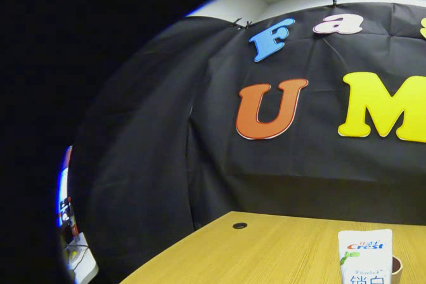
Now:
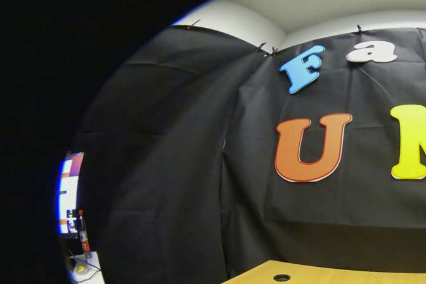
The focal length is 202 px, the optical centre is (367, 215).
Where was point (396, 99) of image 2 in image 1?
[351, 67]
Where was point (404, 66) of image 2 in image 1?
[366, 38]
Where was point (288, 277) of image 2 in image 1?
[245, 225]
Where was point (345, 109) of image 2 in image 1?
[303, 75]
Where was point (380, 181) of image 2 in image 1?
[327, 138]
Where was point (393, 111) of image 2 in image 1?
[345, 77]
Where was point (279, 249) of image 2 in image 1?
[239, 200]
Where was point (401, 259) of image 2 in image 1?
[343, 208]
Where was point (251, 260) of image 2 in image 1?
[215, 212]
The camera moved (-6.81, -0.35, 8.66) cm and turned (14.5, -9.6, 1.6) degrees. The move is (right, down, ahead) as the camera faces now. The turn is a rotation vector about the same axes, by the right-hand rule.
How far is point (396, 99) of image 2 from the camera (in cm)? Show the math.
Same point in image 1: (351, 67)
Lens distortion: too large to triangulate
Depth ≈ 57.7 cm
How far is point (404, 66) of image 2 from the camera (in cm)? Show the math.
Same point in image 1: (366, 38)
Lens distortion: too large to triangulate
Depth ≈ 56.5 cm
